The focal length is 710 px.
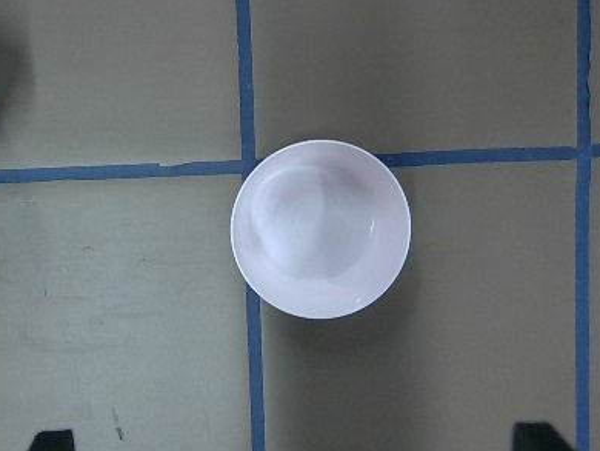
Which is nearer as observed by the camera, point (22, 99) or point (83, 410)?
point (22, 99)

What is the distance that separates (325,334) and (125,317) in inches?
5.78

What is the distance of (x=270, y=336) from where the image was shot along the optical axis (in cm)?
52.7

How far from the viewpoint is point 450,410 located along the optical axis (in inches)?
21.50

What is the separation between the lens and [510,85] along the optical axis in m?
0.516

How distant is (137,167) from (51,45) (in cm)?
10.6

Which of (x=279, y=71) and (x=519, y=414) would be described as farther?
(x=519, y=414)

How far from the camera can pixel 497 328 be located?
0.540 meters

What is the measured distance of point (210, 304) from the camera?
52.0 centimetres

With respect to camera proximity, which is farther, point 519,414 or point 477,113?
point 519,414

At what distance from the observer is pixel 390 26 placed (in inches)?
19.82

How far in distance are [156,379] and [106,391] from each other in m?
0.038

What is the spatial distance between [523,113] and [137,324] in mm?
317

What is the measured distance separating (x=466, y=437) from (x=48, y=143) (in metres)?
0.375

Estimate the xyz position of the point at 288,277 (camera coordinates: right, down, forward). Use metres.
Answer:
(-0.009, 0.038, 0.517)

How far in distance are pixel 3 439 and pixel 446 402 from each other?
0.329m

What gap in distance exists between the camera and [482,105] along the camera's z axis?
1.695ft

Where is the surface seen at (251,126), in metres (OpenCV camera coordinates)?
(-0.035, -0.070, 0.505)

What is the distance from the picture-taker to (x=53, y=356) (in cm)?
51.6

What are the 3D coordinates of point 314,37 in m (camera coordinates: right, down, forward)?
(0.010, -0.133, 0.500)

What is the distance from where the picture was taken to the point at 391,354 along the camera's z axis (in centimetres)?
53.6
